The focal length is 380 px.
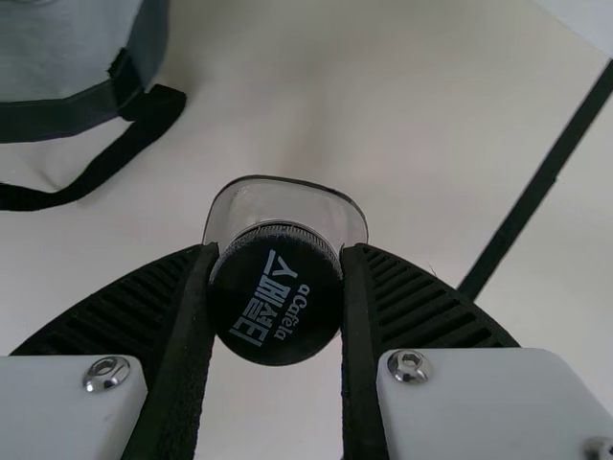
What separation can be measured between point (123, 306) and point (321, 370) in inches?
10.16

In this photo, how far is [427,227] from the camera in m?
0.321

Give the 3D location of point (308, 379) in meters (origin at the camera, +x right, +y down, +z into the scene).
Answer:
(0.002, 0.127, 0.318)

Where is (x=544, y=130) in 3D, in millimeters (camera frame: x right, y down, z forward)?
(206, -86, 324)

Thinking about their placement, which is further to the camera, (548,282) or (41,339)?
(548,282)

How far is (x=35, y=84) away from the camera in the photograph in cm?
24.9

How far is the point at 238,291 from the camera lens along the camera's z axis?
10.1 cm

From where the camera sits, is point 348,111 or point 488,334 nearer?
point 488,334

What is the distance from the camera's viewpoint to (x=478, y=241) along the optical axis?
322 millimetres

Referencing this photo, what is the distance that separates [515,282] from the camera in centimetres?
32.3

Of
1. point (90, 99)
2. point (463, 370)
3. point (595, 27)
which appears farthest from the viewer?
point (595, 27)

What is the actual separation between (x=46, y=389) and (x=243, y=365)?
10.67 inches

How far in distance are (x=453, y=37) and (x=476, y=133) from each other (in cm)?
8.5

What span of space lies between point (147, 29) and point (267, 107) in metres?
0.115

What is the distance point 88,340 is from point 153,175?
26.2 centimetres

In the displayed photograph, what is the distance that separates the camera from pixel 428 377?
62 millimetres

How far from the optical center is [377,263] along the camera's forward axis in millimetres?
107

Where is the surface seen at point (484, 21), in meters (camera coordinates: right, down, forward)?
(0.153, -0.180, 0.322)

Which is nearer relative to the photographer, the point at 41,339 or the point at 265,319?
the point at 41,339

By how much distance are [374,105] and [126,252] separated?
0.794 ft

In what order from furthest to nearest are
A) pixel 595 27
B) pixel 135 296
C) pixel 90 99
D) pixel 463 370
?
pixel 595 27, pixel 90 99, pixel 135 296, pixel 463 370

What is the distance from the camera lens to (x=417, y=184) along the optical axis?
32.1 cm

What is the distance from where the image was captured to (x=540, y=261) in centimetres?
32.4
